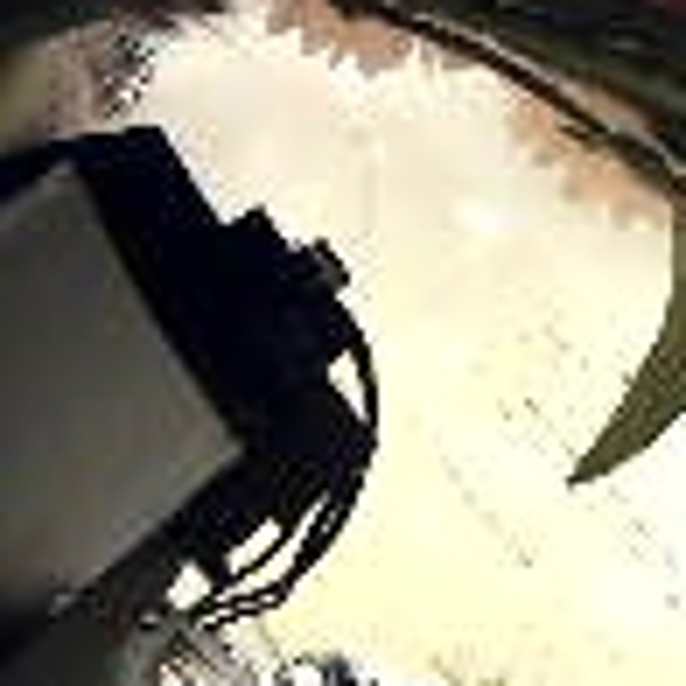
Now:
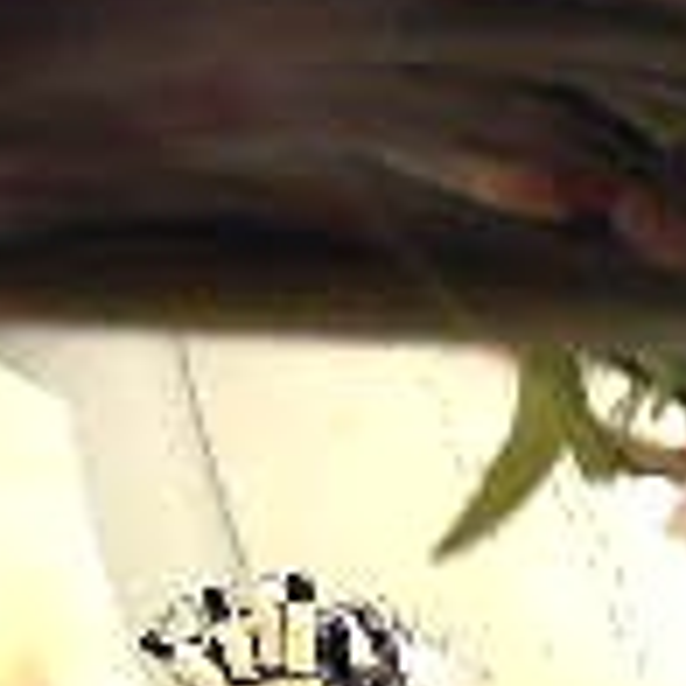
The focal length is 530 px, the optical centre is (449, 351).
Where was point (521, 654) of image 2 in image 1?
[587, 669]
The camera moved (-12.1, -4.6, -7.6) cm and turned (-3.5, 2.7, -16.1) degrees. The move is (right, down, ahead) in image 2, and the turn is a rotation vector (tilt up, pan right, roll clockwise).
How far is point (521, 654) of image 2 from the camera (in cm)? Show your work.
Same point in image 1: (587, 669)
Lens distortion: too large to triangulate
Depth ≈ 123.4 cm
